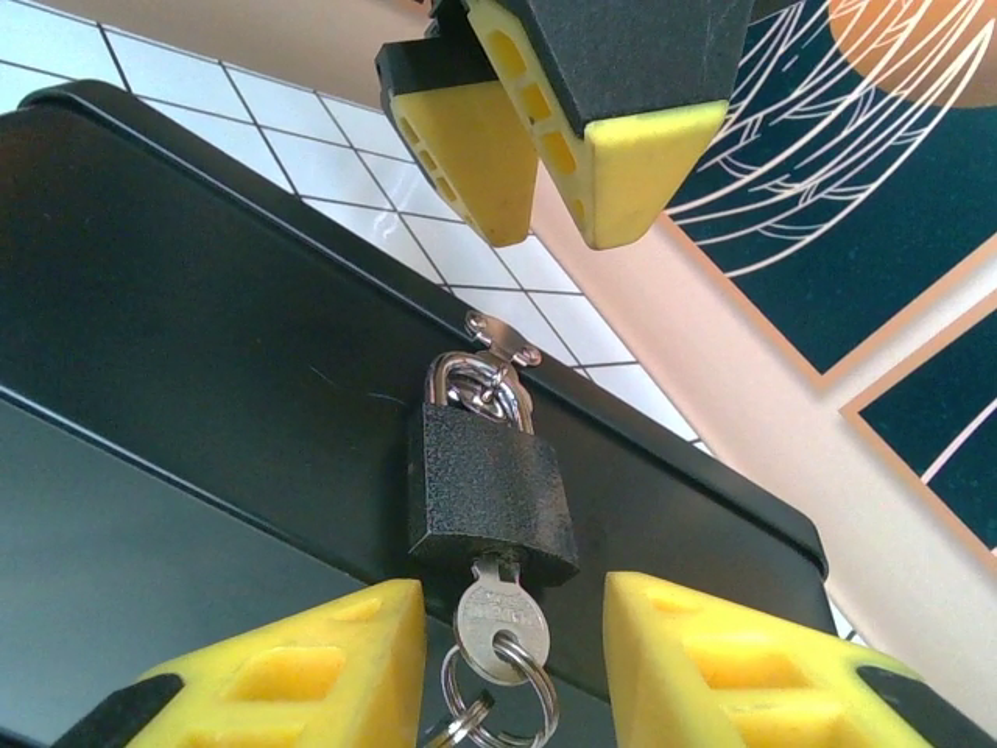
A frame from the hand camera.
Q1. Estimate how far the padlock seen at column 489, row 491 sits to the left or right of the gripper tips. Answer in meters. Digits only. Use signs: + is right.
A1. -0.004

Q2. For alignment with the key seen at column 500, row 624, how should the TCP move sideways and vertically in the tool frame? Answer in meters. Digits only. Positive means right and up.
A2. -0.002, -0.007

Q3. For this image, determine the depth of the padlock seen at column 489, row 491. Answer in meters. Digits only.
A3. 0.110

